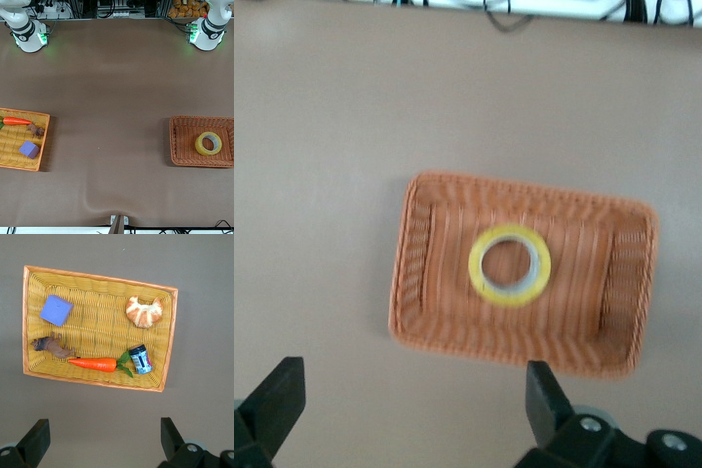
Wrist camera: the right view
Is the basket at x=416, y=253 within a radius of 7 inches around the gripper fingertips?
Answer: No
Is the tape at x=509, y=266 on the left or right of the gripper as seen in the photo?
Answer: right
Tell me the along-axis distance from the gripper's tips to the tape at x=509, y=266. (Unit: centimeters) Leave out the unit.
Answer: 40.8
